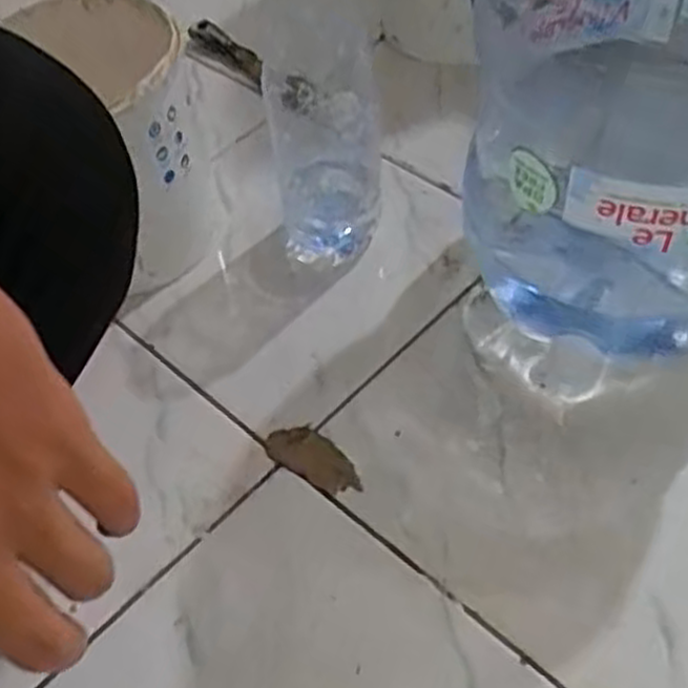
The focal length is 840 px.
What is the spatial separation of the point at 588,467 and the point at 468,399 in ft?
0.33

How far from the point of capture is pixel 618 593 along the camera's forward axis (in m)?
0.54

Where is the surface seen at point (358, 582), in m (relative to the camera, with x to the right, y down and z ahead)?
(0.010, 0.160, 0.558)

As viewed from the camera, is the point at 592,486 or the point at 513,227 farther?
the point at 513,227

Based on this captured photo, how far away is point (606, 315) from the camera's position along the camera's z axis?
0.62 meters

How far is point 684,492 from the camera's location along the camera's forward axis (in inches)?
22.89

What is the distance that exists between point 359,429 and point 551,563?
169mm

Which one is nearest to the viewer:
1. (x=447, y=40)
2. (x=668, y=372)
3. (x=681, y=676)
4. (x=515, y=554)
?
(x=681, y=676)

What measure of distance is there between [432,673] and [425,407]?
202 millimetres

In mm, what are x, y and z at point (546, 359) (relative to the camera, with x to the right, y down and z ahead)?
(157, 12, 655)

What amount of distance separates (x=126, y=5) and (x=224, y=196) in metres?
0.20

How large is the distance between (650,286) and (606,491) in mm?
156

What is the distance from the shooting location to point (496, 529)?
57.2 cm

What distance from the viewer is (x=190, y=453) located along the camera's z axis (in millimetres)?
622

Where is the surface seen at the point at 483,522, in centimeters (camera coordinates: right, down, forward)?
(9.6, 12.3, 57.6)

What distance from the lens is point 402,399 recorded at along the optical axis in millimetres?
649

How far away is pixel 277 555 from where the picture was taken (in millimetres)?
573

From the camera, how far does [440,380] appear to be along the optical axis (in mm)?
661

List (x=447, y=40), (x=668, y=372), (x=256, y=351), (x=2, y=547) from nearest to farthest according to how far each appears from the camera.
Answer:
1. (x=2, y=547)
2. (x=668, y=372)
3. (x=256, y=351)
4. (x=447, y=40)

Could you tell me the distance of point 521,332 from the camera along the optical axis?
2.193ft

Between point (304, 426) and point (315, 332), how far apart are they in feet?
0.32

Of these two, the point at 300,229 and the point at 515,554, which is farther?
the point at 300,229
